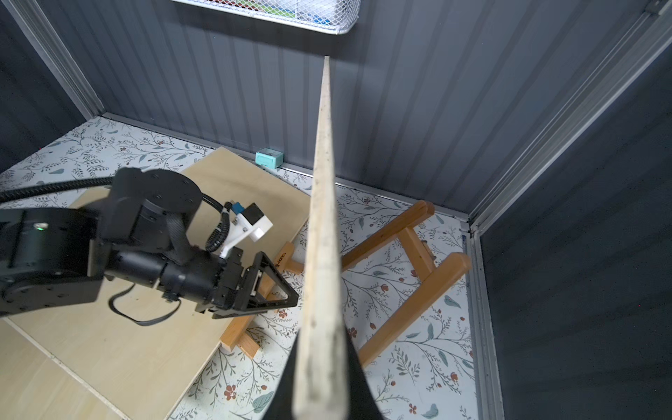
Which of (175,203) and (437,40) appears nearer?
(175,203)

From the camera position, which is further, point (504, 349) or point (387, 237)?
point (504, 349)

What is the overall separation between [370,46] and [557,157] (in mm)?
388

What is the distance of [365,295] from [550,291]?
29.2 cm

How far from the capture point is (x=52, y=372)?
31.6 cm

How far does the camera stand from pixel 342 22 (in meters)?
0.314

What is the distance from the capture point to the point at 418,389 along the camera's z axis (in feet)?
1.224

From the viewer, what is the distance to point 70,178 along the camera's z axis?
57.8 cm

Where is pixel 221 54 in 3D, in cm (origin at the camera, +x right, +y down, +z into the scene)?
(-22.8, -31.1, 51.8)

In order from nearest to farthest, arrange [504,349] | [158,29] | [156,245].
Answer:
[156,245], [504,349], [158,29]

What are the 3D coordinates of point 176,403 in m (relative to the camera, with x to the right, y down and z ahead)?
(-0.188, 0.232, 0.298)

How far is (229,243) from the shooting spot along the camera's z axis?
0.992 feet

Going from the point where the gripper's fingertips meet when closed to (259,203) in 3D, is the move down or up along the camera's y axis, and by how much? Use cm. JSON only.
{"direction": "up", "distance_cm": 5.6}

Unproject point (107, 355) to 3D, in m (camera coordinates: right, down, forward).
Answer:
(-0.293, 0.188, 0.316)

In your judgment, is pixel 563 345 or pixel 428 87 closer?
pixel 563 345

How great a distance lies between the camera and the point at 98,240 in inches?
8.36

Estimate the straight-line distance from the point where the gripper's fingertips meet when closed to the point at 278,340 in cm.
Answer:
35.8

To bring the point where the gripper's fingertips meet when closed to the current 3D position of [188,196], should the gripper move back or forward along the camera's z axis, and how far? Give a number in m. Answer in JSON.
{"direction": "forward", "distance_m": 0.135}

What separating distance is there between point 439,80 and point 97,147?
865mm

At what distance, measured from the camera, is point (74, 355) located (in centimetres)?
32.0

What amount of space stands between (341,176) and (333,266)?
586 mm

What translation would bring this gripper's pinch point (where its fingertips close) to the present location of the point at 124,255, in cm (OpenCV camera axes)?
(-19.3, -0.7, 13.0)

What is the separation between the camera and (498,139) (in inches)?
18.49

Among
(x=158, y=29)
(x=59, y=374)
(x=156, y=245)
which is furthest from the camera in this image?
(x=158, y=29)

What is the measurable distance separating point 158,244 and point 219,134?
0.546 meters

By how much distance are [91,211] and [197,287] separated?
0.120 meters

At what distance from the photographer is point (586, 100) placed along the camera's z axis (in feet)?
1.218
